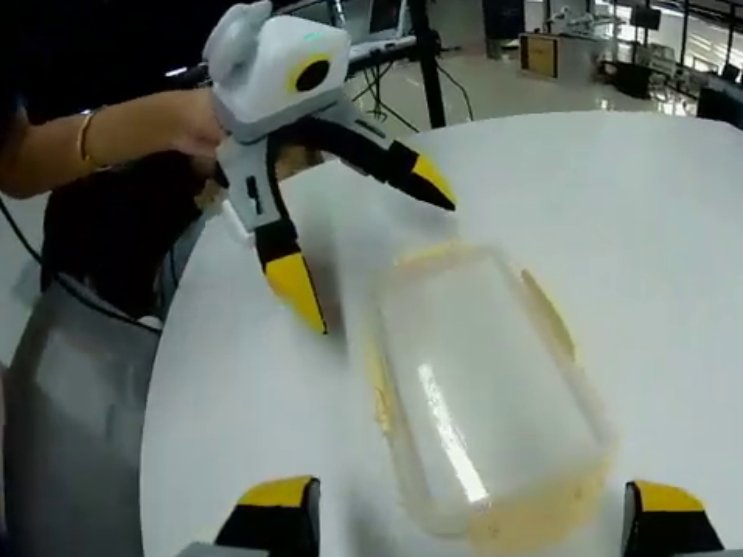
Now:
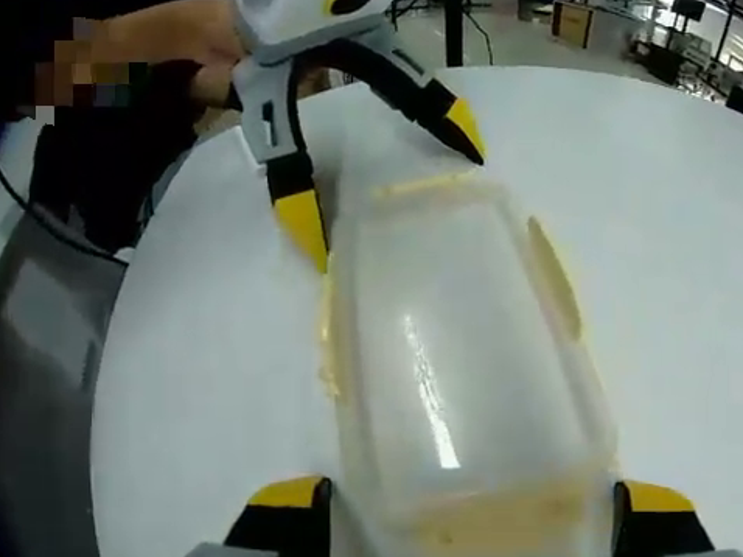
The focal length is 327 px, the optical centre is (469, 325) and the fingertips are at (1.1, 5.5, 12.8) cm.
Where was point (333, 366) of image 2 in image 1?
[384, 412]
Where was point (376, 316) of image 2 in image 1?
[406, 371]
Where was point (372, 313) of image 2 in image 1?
[403, 369]
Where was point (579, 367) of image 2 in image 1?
[578, 383]
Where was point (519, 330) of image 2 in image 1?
[525, 362]
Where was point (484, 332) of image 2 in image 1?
[495, 368]
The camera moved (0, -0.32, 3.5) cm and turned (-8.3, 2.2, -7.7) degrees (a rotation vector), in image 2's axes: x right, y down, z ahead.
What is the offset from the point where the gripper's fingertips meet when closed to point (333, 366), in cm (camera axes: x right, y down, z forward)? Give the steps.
Match in image 1: (384, 412)
Lens distortion: too large to triangulate
Depth ~ 14.1 cm
Right of the camera ~ -6.3 cm
Down from the camera ~ 1.9 cm
Offset = (right, down, depth) - fingertips = (-6.3, 1.9, 14.1) - (1.1, 5.5, 12.8) = (-7.4, -3.6, 1.3) cm
Between the fingers? no
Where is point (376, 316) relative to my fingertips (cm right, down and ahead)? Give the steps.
Match in image 1: (406, 371)
Lens distortion: too large to triangulate
Depth ~ 15.3 cm
Right of the camera = (x - centre x) * depth / focal length = (376 - 469) * 15.3 / 327 = -4.4 cm
Down from the camera = (y - centre y) * depth / focal length = (316 - 325) * 15.3 / 327 = -0.4 cm
Offset = (right, down, depth) - fingertips = (-4.4, -0.4, 15.3) - (1.1, 5.5, 12.8) = (-5.5, -5.9, 2.5) cm
Between the fingers? no
